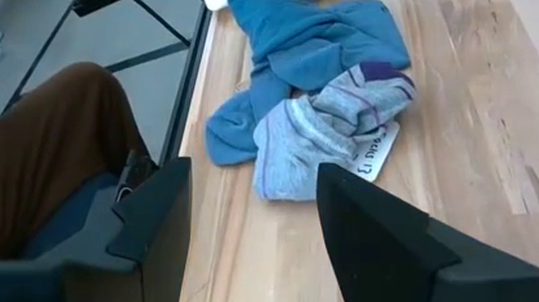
**Question:** If the robot grabbed at the view's centre and missed the white tag located at (372, 153), on which side of the white tag located at (372, 153) did that attempt land, left or right?
**Answer:** left

**Question:** Which side of the image centre is crowded by the white tag located at (372, 153), left or right?
**Answer:** right

